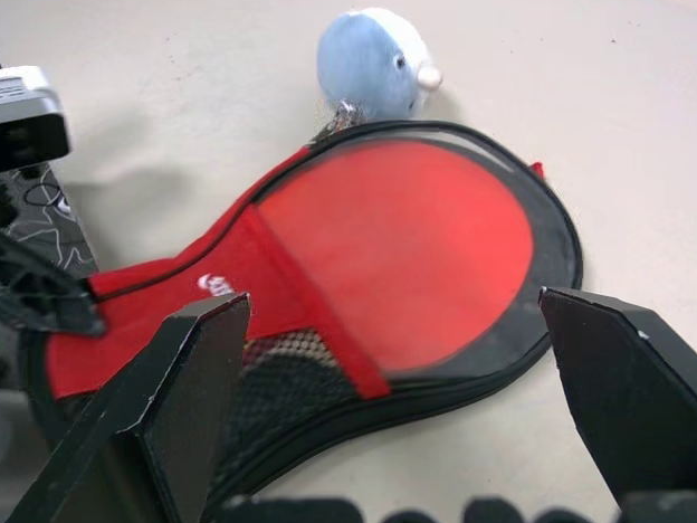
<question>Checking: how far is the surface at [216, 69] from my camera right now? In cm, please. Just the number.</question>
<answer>32.4</answer>
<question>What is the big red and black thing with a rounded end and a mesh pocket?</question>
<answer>It looks like a zippered case for a table tennis paddle.</answer>
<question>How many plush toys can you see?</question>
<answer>Just one.</answer>
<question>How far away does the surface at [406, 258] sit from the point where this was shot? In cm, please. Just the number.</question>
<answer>23.1</answer>
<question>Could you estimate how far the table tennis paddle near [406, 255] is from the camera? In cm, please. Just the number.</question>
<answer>23.1</answer>
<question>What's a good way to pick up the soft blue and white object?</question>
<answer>Squeeze it gently around its round body.</answer>
